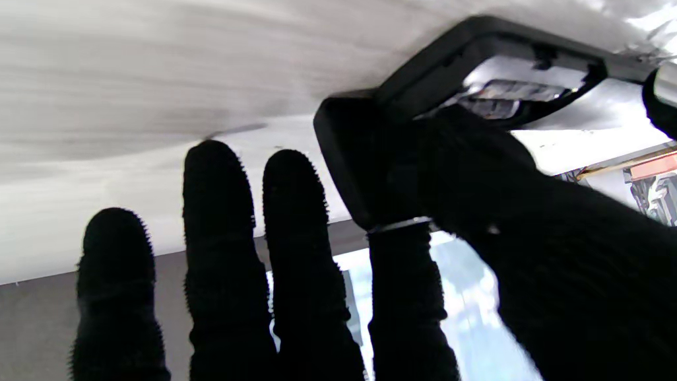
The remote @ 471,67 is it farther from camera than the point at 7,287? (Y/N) N.
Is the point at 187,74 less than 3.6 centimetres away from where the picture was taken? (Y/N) N.
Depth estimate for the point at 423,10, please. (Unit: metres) Approx. 0.068 metres.
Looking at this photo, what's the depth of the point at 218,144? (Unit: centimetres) Approx. 9.3 centimetres.
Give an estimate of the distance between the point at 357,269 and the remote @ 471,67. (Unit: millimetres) Approx. 554 millimetres.
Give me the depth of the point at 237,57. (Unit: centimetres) Approx. 6.6 centimetres.
